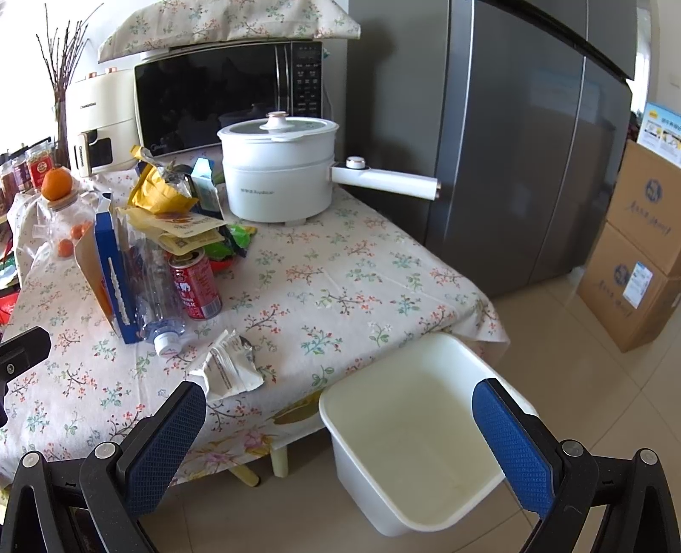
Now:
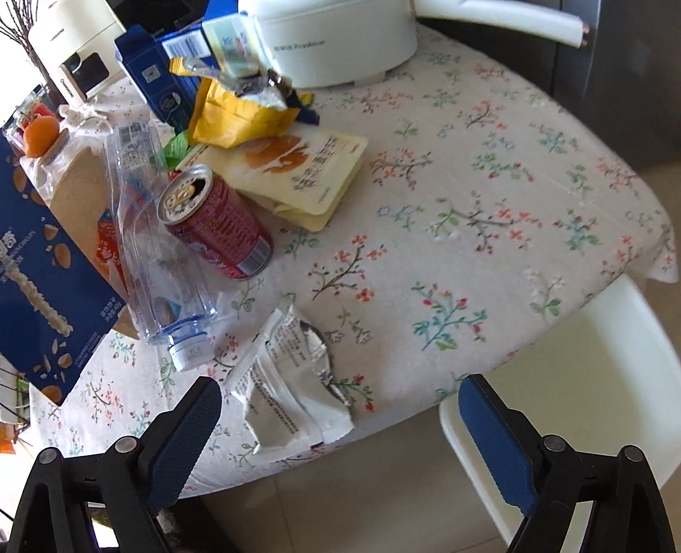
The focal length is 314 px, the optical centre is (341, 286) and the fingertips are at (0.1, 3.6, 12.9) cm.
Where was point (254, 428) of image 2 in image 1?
[207, 378]
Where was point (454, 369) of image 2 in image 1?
[323, 364]
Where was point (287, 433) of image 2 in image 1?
[225, 388]
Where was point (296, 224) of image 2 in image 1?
[239, 295]
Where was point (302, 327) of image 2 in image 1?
[240, 338]
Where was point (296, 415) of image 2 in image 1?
[232, 377]
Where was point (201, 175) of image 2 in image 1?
[196, 250]
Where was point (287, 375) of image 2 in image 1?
[231, 353]
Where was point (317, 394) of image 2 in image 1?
[246, 365]
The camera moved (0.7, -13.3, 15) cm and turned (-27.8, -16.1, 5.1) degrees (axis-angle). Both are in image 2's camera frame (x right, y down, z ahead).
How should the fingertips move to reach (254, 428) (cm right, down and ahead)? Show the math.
Same point in image 1: (207, 378)
Lens distortion: noticeable, but triangulation still works here
With the camera's turn undone = (207, 378) rotated by (27.8, 16.1, -5.1) degrees = (307, 227)
Parallax in y = 227 - 428 = -201 px
Pixels from centre = 227 - 286 = -59 px
Depth = (focal length * move down - pixels from centre * move ahead) / parallax = (314 * (-13.3) - (-59) * 15) / (-201) = (-4176.2 - (-885)) / (-201) = -3291.2 / (-201) = 16.4 cm
Right of the camera ~ -5.0 cm
Down from the camera ~ 8.3 cm
Offset = (right, down, depth) - fingertips = (-5.0, 8.3, 16.4) - (0.1, 3.6, 12.9) = (-5.1, 4.7, 3.5) cm
Between the fingers? no
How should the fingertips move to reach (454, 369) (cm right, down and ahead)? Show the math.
Same point in image 1: (323, 364)
Lens distortion: small
With the camera's turn undone = (323, 364) rotated by (27.8, 16.1, -5.1) degrees = (414, 205)
Parallax in y = 205 - 369 = -164 px
Pixels from centre = 205 - 286 = -81 px
Depth = (focal length * move down - pixels from centre * move ahead) / parallax = (314 * (-13.3) - (-81) * 15) / (-164) = (-4176.2 - (-1215)) / (-164) = -2961.2 / (-164) = 18.1 cm
Right of the camera ~ 7.0 cm
Down from the camera ~ 5.1 cm
Offset = (right, down, depth) - fingertips = (7.0, 5.1, 18.1) - (0.1, 3.6, 12.9) = (6.9, 1.5, 5.2) cm
Between the fingers? no
